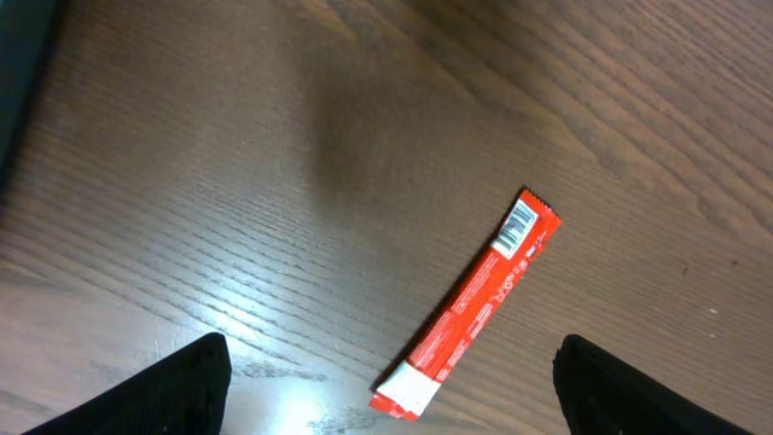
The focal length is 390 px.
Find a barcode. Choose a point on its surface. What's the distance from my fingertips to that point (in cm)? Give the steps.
Where the fingertips would meet: at (385, 357), depth ≈ 9.5 cm
Barcode: at (522, 219), depth ≈ 23.0 cm
Forward = object depth − fingertip depth = 23.0 − 9.5 = 13.5 cm
Right of the fingertips ≈ 7.9 cm
Down from the fingertips ≈ -3.3 cm
Straight-line distance = √(forward² + right² + down²) = √(13.5² + 7.9² + (-3.3)²) = 16.0 cm
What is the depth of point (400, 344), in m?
0.235
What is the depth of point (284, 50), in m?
0.206
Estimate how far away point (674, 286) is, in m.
0.260
